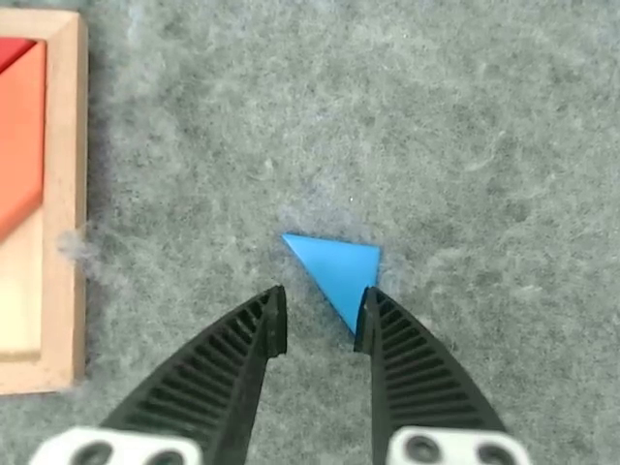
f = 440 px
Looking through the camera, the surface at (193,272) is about 0.149 m away.
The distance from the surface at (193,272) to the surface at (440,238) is 0.090 m.
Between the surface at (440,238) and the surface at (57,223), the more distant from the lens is the surface at (440,238).
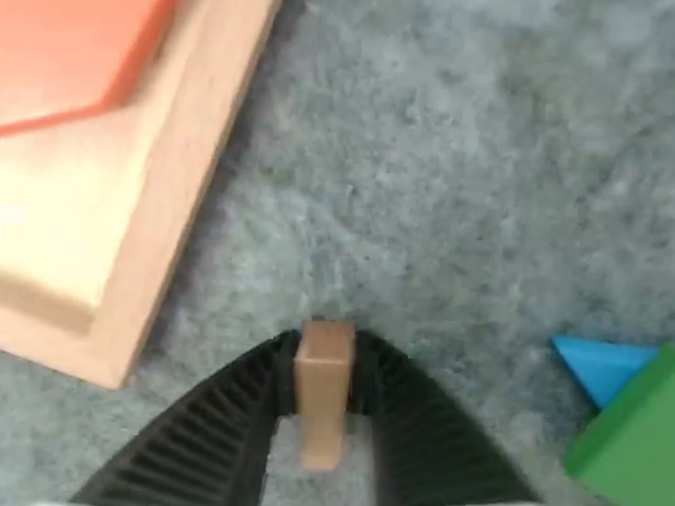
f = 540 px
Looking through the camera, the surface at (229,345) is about 0.119 m away.
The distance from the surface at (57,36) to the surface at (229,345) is 0.067 m.
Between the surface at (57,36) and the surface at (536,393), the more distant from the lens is the surface at (536,393).
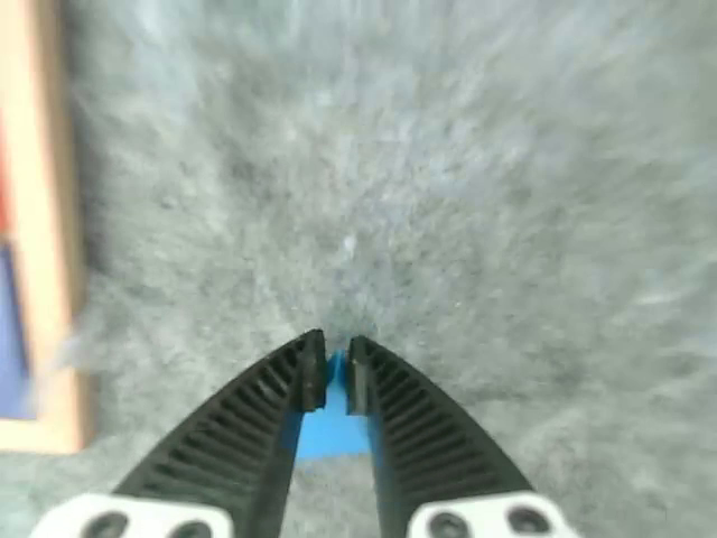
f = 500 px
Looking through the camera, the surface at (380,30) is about 0.104 m away.
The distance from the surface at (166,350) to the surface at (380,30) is 0.093 m.
